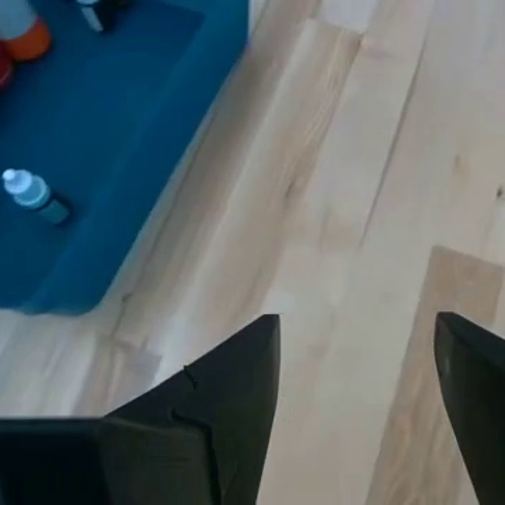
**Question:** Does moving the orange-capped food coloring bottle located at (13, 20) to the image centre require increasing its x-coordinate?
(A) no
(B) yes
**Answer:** B

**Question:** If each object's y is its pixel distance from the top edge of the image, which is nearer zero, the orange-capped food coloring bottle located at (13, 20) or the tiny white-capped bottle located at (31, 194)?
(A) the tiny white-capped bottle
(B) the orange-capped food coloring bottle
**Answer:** B

